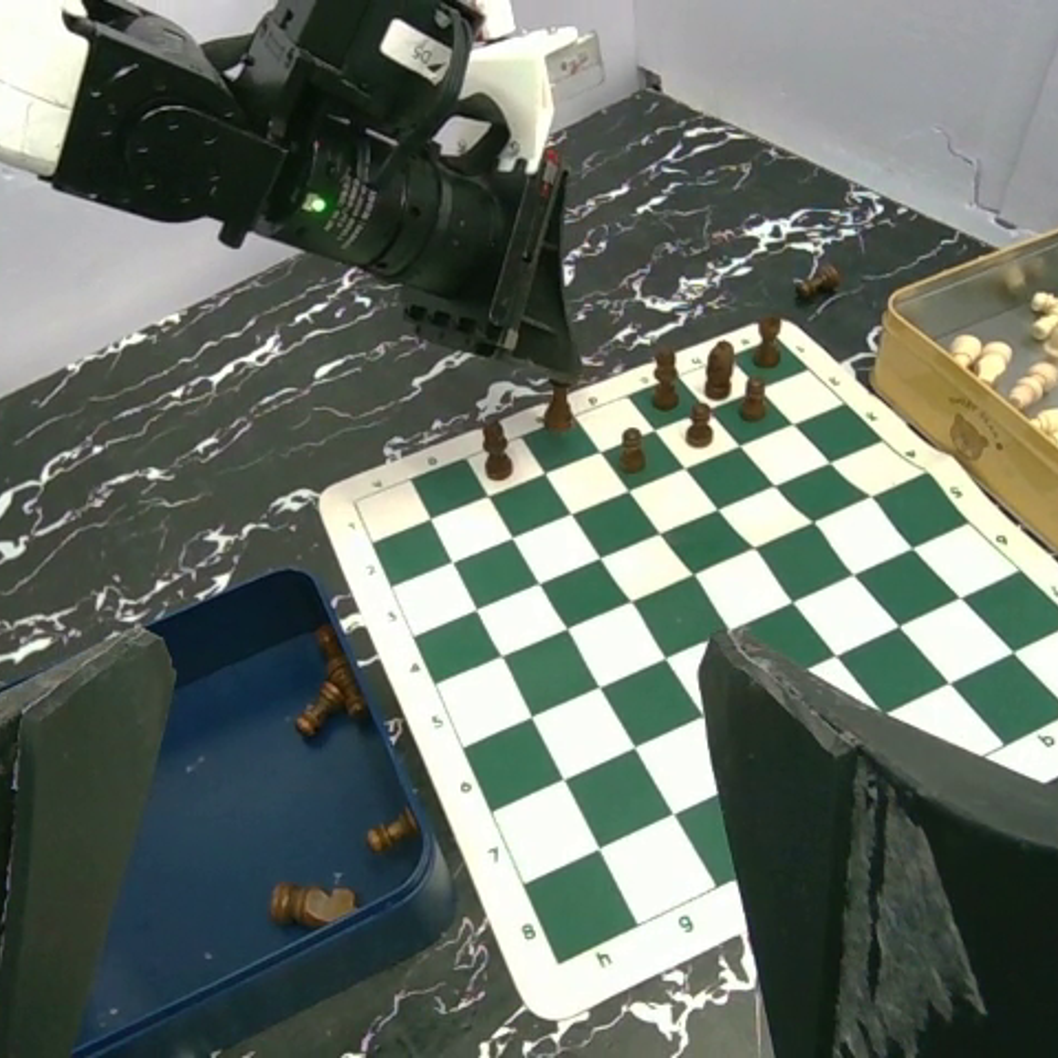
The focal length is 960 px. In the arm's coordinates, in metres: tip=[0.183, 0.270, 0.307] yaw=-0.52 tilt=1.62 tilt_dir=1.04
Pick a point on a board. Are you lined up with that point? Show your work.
Board: pixel (779, 596)
Where the gripper would land, going straight down: below the image
Gap right in the image: about 0.126 m
Gap up in the image: about 0.225 m
Image right, in the arm's axes = (cos(yaw), sin(yaw)) = (cos(-0.52), sin(-0.52)) = (0.868, -0.497)
Image up, in the arm's axes = (-sin(yaw), cos(yaw)) = (0.497, 0.868)
Move = gap right * image right + gap up * image up = 0.126 * (0.868, -0.497) + 0.225 * (0.497, 0.868) = (0.221, 0.133) m
Target = tip + move = (0.183, 0.270) + (0.221, 0.133) = (0.404, 0.403) m
Distance to move = sqrt(0.221^2 + 0.133^2) = 0.258 m
Lined up (within 0.02 m)? 0.258 >= 0.02, so no
